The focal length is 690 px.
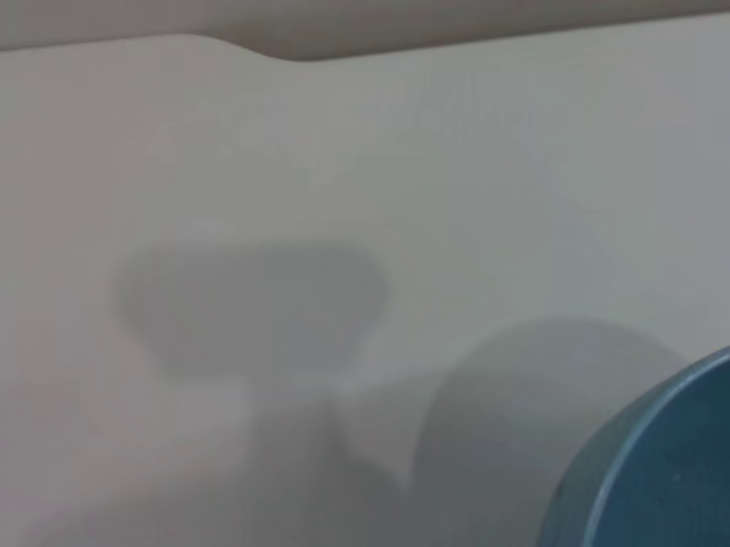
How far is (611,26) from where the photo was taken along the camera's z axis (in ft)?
1.230

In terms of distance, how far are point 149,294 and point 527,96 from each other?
0.668ft

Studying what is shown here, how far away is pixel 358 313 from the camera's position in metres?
0.277

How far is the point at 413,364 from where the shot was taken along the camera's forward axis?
272 millimetres

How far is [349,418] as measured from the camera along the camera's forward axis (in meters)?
0.258

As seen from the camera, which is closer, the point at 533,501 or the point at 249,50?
the point at 533,501

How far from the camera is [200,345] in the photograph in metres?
0.260

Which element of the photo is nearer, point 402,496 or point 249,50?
point 402,496

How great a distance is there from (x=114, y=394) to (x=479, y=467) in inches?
5.31

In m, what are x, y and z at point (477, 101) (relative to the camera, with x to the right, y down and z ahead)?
(0.058, -0.084, 0.336)

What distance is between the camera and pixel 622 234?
317 mm

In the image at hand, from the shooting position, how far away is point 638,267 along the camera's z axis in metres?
0.311

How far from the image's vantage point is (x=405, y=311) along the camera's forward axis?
11.08 inches

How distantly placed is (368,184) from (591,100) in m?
0.129

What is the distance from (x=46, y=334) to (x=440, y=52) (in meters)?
0.222

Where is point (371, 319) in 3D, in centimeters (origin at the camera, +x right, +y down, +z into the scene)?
(0.6, 1.7, 27.7)

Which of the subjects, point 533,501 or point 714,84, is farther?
point 714,84

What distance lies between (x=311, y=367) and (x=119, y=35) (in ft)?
0.566

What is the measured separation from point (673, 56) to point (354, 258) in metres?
0.219

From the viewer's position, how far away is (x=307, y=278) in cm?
28.0

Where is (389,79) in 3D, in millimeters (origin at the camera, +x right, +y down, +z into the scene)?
(15, -94, 332)
